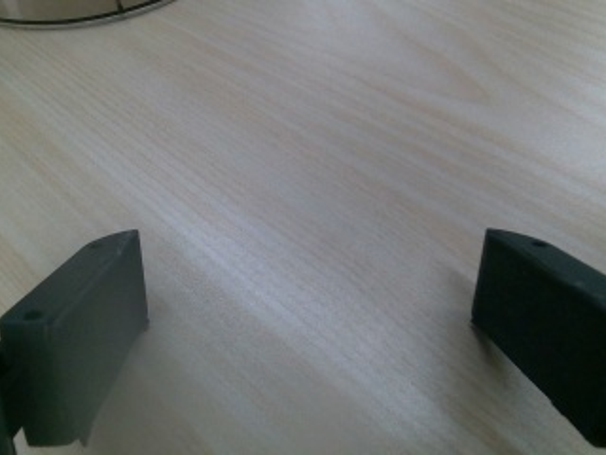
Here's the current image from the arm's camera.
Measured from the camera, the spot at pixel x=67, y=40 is 14.7 centimetres away.
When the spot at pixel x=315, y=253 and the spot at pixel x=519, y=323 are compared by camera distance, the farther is the spot at pixel x=315, y=253.
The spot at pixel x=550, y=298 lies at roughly 7.2 centimetres from the camera.
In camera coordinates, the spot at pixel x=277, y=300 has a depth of 10.5 centimetres.
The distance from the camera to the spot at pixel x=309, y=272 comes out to 10.9 centimetres.
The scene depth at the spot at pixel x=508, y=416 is 9.6 centimetres.
